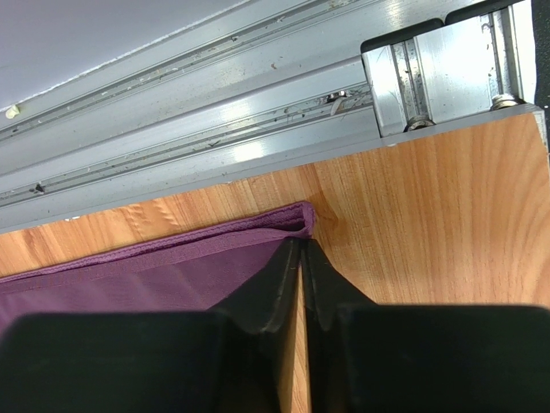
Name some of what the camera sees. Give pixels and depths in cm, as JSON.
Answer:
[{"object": "aluminium rail", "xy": [198, 112], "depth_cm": 17.1}]

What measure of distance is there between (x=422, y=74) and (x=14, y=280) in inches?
10.18

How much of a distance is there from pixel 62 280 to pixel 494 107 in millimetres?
233

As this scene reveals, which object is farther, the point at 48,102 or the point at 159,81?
the point at 48,102

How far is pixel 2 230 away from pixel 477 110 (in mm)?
264

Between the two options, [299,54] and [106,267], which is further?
[106,267]

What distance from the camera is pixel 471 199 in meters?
0.120

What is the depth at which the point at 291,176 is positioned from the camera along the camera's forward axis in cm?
14.4

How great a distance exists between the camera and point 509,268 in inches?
4.86

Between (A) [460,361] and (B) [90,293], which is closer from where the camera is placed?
(A) [460,361]

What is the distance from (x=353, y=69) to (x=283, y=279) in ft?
0.281

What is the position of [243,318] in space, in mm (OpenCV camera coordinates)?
(-6, 22, 74)

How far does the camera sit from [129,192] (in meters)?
0.200

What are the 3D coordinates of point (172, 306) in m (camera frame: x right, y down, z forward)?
(-0.052, 0.051, 0.193)

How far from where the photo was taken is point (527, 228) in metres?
0.116

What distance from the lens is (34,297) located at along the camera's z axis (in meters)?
0.239

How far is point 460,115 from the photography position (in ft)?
0.418

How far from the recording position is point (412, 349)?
0.031 meters
